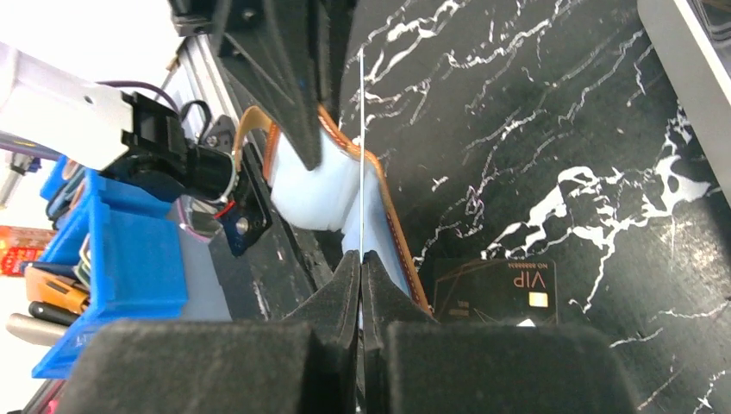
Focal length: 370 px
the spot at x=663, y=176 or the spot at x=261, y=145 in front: The spot at x=663, y=176
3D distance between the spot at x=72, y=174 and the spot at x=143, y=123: 10.4in
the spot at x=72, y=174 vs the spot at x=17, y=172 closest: The spot at x=72, y=174
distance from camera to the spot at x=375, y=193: 7.2in
